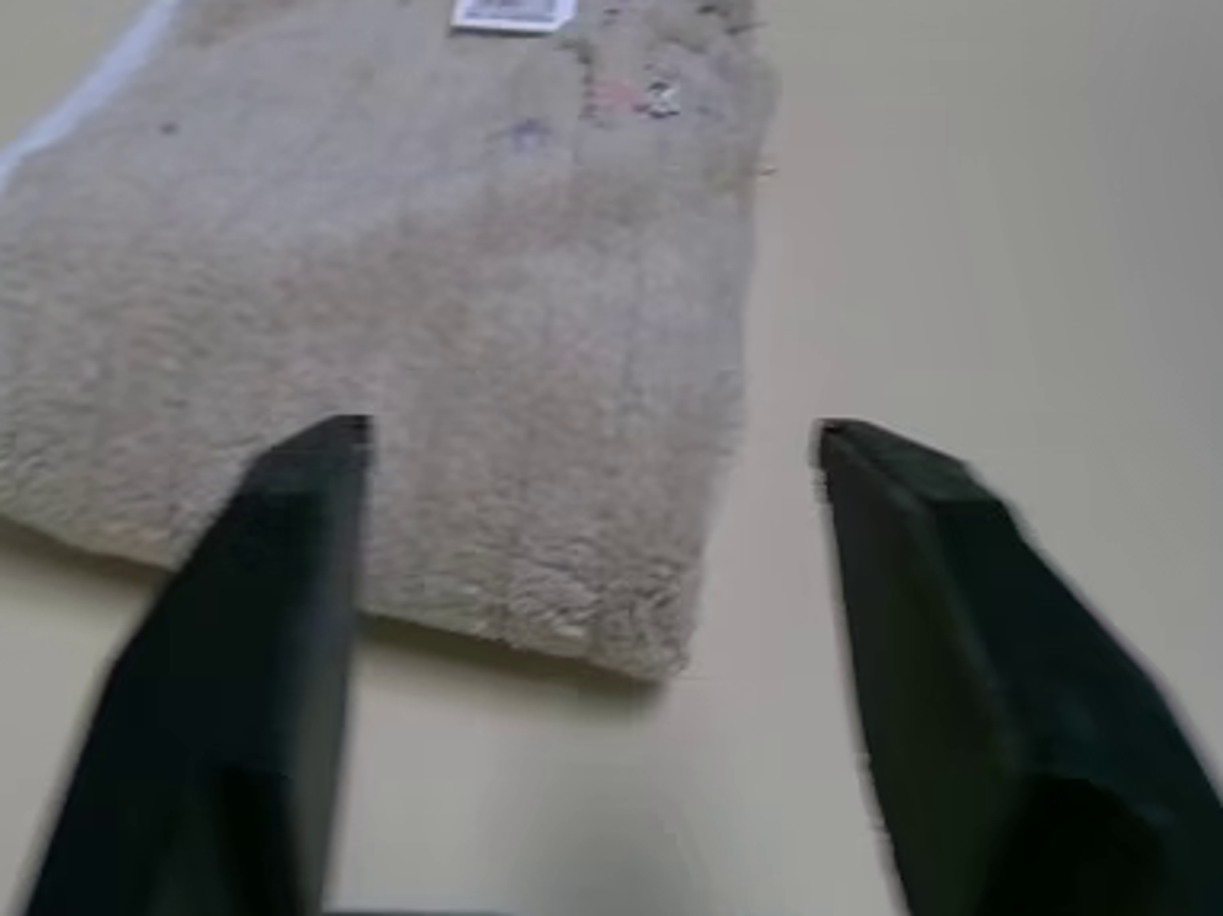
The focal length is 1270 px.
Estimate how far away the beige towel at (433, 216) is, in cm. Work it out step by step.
Actual size ≈ 14.2 cm
Opposite edges: (35, 129), (746, 286)
Size in the image = sqrt((746 - 35)^2 + (286 - 129)^2) = 728 px
Distance = focal length * actual size / size in the image = 1270 * 14.2 / 728 = 24.8 cm
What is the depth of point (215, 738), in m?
0.07
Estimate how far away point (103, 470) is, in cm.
21.5
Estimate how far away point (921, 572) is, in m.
0.09
